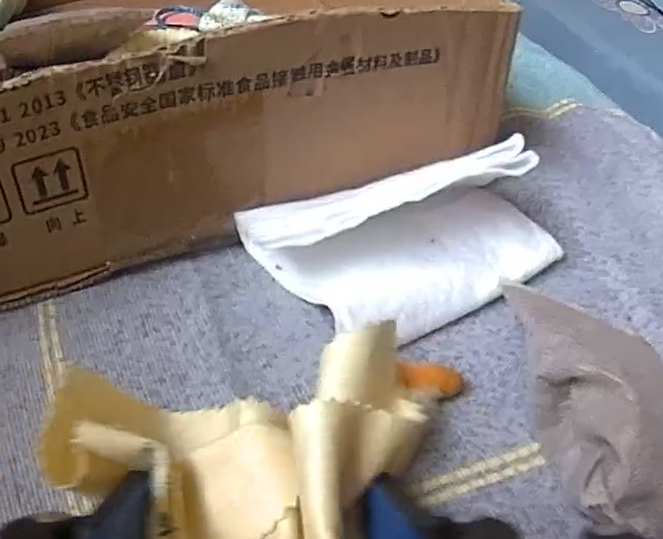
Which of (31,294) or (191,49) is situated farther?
(31,294)

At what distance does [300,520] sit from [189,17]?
0.283 meters

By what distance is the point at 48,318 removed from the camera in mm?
198

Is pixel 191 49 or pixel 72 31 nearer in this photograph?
pixel 191 49

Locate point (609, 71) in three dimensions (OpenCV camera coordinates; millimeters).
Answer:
(331, -238, 705)

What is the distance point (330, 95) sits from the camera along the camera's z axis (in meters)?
0.202

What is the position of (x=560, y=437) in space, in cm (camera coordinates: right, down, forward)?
(6.5, 4.6, 17.3)

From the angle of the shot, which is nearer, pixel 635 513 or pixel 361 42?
pixel 635 513

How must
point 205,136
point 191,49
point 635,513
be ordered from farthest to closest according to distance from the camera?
point 205,136
point 191,49
point 635,513

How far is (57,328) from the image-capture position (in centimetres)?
19.5

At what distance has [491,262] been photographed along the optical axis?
0.228m

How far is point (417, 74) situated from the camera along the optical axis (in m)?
0.211

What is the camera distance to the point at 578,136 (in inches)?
11.93

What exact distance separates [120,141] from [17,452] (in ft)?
0.307

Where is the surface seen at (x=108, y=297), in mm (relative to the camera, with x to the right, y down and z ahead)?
(-73, 9, 206)

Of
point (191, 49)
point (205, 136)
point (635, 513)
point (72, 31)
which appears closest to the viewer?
point (635, 513)

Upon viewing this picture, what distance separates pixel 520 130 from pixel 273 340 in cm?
17.2

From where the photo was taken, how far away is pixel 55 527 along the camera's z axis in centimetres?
9.0

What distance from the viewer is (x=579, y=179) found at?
0.272 meters

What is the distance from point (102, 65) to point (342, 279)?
96 millimetres

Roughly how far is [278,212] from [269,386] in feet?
0.176

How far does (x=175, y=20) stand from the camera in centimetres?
32.6
